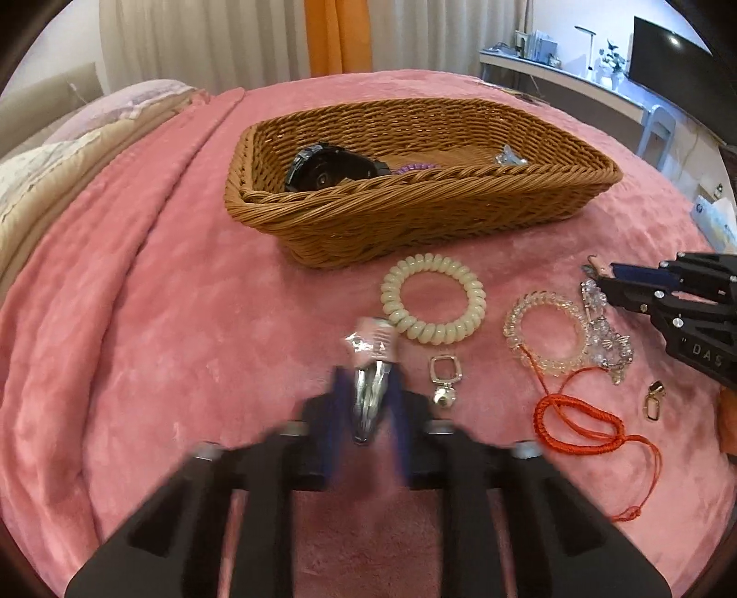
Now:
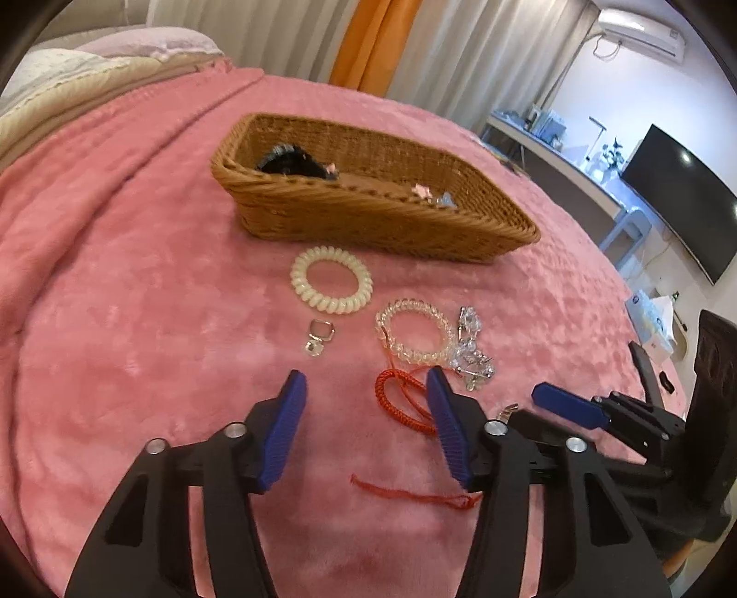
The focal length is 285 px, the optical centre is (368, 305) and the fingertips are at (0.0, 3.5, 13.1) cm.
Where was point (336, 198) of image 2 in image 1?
[411, 197]
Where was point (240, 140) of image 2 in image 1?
[250, 159]
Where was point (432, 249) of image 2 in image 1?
[521, 218]
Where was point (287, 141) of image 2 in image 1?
[305, 142]
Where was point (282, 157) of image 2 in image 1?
[312, 160]
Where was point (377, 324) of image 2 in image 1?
[508, 340]
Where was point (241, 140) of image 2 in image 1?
[252, 160]
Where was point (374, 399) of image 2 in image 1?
[536, 440]
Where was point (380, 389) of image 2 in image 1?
[539, 427]
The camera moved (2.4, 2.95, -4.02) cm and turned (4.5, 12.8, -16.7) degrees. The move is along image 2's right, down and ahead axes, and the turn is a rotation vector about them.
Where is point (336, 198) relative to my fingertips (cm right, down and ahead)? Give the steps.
Match in image 1: (411, 197)
Lens distortion: too large to triangulate
Depth ~ 15.2 cm
Right of the camera ~ -1.8 cm
Down from the camera ~ -6.0 cm
Offset = (right, down, depth) - fingertips = (-1.8, -6.0, 15.2) - (0.0, 3.5, 13.1) = (-1.8, -9.5, 2.1) cm
Is that point where the fingertips would close? no
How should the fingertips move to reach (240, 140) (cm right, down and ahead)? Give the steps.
Match in image 1: (250, 159)
Lens distortion: too large to triangulate
Depth ~ 16.8 cm
Right of the camera ~ -9.4 cm
Down from the camera ~ -12.2 cm
Offset = (right, down, depth) - fingertips = (-9.4, -12.2, 16.8) - (0.0, 3.5, 13.1) = (-9.4, -15.7, 3.7) cm
Is that point where the fingertips would close? no
